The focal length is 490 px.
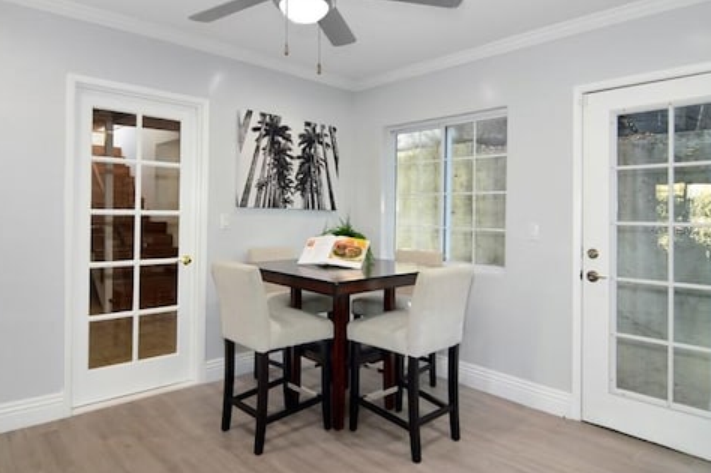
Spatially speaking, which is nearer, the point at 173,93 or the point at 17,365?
the point at 17,365

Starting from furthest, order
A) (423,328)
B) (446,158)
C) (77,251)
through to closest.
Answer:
(446,158) → (77,251) → (423,328)

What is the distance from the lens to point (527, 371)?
11.1 feet

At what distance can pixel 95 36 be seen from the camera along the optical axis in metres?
2.94

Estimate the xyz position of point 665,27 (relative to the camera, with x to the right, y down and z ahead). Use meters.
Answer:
(1.71, -1.16, 2.71)

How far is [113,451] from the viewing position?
8.47 feet

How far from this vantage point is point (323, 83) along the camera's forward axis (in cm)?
428

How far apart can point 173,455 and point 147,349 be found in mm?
1018

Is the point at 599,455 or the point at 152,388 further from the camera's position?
the point at 152,388

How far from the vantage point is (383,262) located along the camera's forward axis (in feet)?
11.4

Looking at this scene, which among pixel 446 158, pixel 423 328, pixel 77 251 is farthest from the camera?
pixel 446 158

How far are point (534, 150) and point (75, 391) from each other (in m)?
3.31

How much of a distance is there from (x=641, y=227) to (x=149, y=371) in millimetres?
3258

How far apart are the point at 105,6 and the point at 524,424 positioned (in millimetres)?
3576

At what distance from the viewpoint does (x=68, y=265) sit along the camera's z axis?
2898mm

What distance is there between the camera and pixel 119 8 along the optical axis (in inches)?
113

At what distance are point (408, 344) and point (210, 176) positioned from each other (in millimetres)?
1949

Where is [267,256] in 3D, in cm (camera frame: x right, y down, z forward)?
(-67, 14, 373)

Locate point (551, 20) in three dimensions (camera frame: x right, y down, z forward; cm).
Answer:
(122, -135, 302)

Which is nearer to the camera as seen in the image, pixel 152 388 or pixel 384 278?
pixel 384 278

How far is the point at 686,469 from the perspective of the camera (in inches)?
102

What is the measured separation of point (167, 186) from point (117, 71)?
32.3 inches

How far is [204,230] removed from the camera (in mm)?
3526
